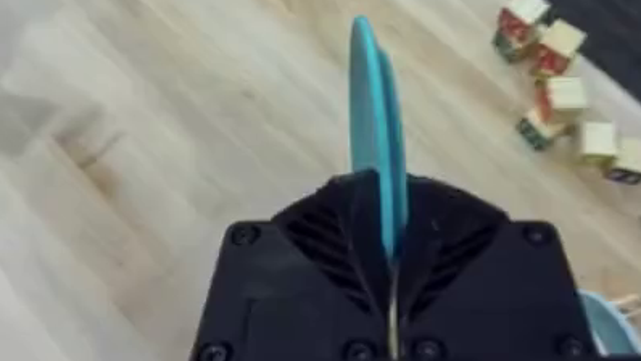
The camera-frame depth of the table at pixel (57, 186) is 0.520 m.
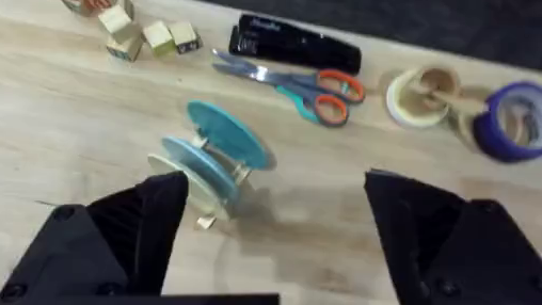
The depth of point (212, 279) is 0.483 m.
